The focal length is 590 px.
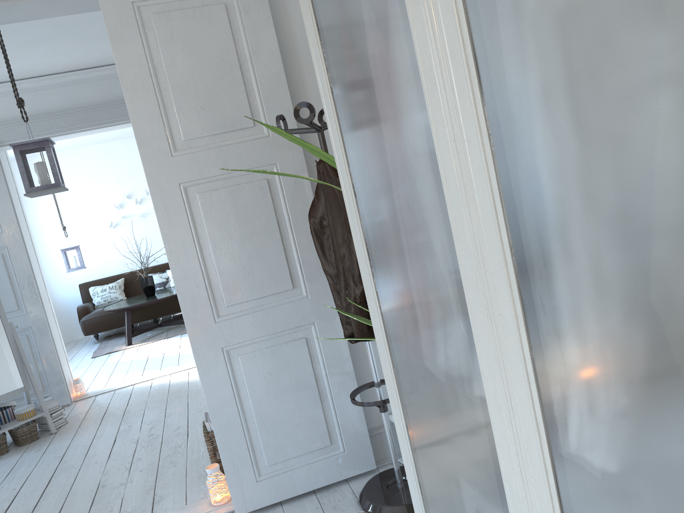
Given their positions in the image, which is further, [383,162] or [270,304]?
[383,162]

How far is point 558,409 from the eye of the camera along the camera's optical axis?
273 cm

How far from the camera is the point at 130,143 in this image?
29.7 ft

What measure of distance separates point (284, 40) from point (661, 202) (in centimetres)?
175

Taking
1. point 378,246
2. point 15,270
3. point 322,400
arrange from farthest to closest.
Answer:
1. point 15,270
2. point 378,246
3. point 322,400

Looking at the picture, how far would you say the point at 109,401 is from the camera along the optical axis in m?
5.10

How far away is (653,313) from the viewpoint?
2.48m

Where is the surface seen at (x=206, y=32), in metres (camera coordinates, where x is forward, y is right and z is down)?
(2.44, -0.56, -0.97)

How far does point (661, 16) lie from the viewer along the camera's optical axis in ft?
7.98

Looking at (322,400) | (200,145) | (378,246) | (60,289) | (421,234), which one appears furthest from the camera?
(60,289)

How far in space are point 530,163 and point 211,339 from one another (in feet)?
5.56

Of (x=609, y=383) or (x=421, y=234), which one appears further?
(x=421, y=234)

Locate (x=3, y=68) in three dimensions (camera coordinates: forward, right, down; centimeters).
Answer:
(460, -263, -155)

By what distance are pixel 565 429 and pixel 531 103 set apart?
1.49 meters

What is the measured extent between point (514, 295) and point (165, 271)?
8.77 meters

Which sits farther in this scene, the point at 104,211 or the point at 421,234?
the point at 104,211

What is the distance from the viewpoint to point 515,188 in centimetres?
289

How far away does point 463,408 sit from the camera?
3.02 meters

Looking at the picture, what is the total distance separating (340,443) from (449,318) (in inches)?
34.3

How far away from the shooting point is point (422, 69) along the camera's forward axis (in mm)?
620

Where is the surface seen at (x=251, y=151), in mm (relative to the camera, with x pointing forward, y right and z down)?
(2521, -385, -494)

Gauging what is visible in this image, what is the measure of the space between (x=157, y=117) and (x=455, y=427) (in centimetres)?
207

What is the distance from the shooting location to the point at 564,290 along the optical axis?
8.82 feet
